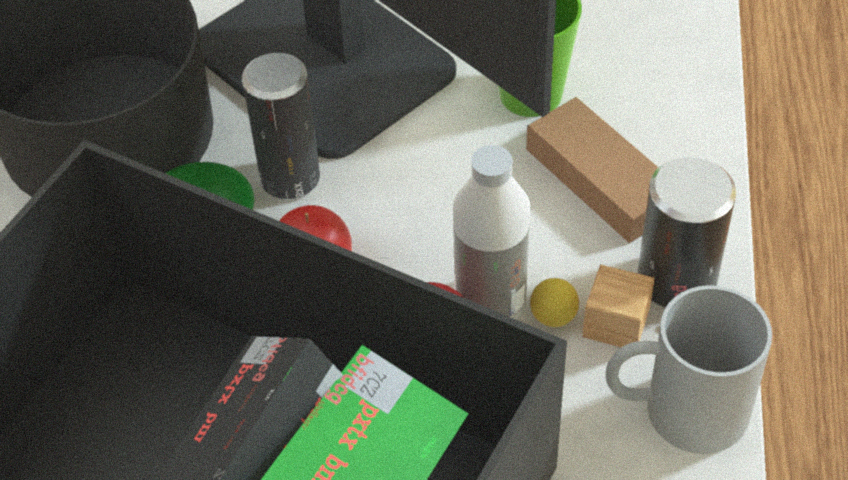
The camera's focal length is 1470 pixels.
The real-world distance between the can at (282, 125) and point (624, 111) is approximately 1 ft.
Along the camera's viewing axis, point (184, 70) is 4 ft out.
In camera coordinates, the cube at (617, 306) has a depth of 4 ft.
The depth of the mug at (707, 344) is 4 ft.
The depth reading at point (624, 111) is 4 ft.
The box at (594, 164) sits 4 ft from the camera.
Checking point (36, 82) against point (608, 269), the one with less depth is point (608, 269).
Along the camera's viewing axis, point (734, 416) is 4 ft out.
